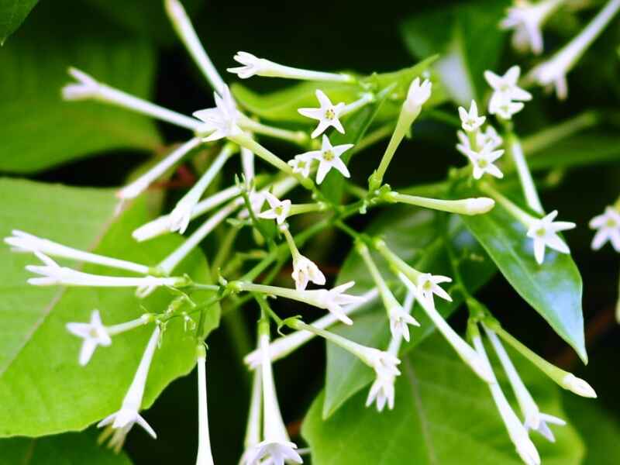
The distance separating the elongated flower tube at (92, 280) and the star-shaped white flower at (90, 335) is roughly one centimetre.
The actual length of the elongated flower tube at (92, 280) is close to two centimetres.
